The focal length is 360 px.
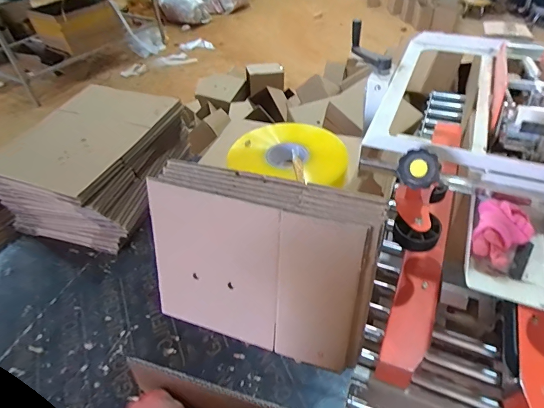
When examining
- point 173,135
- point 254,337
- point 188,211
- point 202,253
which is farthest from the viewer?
point 173,135

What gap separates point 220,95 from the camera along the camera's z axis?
2687mm

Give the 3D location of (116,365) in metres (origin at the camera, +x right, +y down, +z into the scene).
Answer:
(-0.319, 0.334, 0.775)

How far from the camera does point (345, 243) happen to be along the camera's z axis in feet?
1.867

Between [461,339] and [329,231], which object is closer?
[329,231]

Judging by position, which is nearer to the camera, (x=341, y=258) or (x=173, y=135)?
(x=341, y=258)

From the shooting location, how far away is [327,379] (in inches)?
27.36

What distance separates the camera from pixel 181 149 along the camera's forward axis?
1.146m

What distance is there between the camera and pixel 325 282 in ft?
2.085

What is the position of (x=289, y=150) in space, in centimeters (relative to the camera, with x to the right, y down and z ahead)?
(3.9, -11.5, 78.9)

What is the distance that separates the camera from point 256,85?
8.668ft

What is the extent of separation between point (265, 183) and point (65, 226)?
0.761 meters

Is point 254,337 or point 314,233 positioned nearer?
point 314,233

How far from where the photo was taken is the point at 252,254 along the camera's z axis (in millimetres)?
877

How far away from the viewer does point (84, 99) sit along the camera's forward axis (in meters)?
1.131

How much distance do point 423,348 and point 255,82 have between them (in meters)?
2.323

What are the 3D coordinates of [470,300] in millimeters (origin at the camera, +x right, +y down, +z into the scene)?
(838, 408, 1488)

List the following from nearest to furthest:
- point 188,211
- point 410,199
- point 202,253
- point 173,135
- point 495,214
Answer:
point 495,214 < point 410,199 < point 188,211 < point 202,253 < point 173,135

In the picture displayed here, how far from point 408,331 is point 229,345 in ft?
1.195

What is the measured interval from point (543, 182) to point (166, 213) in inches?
26.69

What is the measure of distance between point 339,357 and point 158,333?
39.4 cm

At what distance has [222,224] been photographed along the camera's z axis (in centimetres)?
82.2

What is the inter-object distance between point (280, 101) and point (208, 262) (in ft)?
4.936
